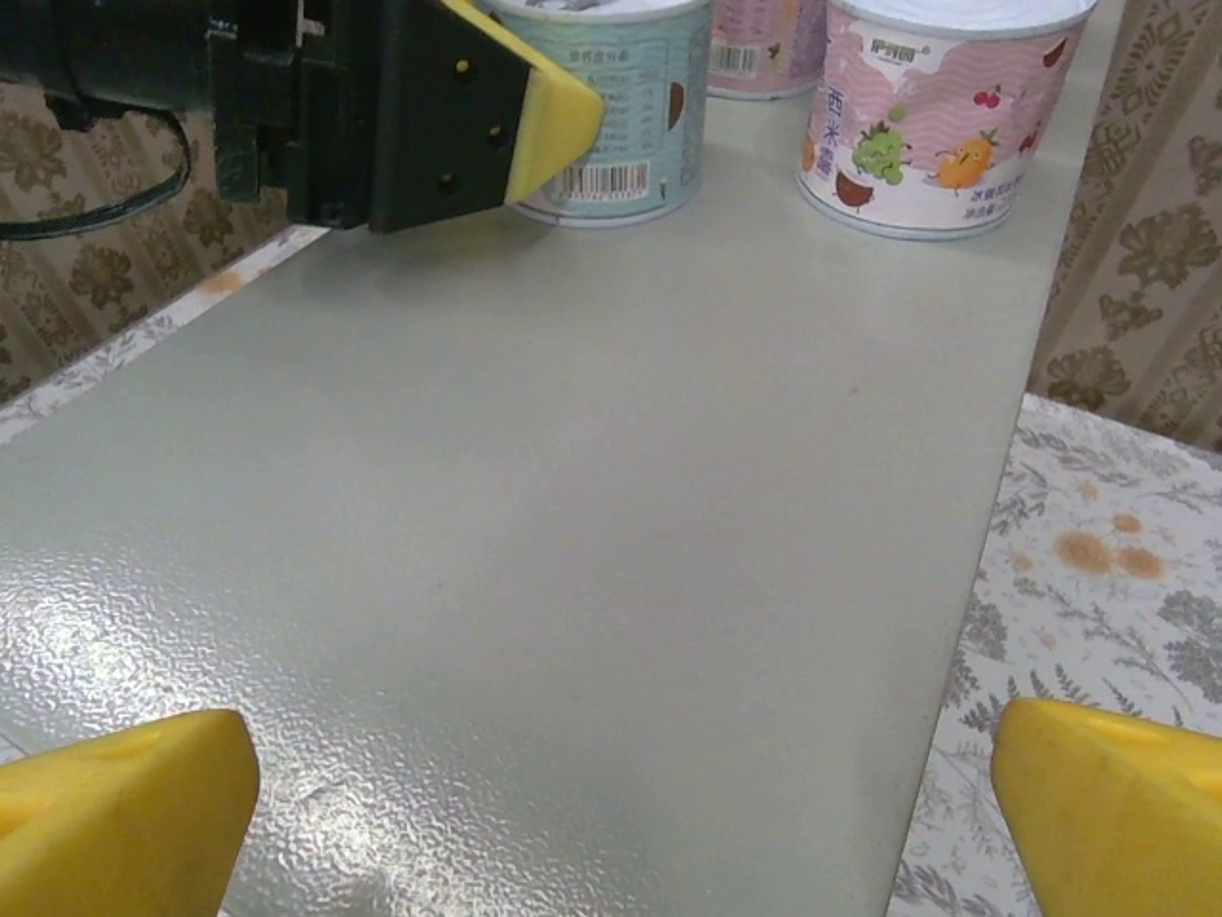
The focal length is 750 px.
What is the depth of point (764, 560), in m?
0.152
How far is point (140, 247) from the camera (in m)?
0.822
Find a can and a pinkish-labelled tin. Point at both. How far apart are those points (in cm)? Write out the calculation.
Can: pixel (936, 100), depth ≈ 20.5 cm
Pinkish-labelled tin: pixel (770, 42), depth ≈ 29.2 cm
Offset in the image plane ≈ 7.0 cm
Depth offset = 29.2 - 20.5 = 8.7 cm
Total distance = √(offset in the image plane² + depth offset²) = √(7.0² + 8.7²) = 11.2 cm
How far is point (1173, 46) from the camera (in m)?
0.504
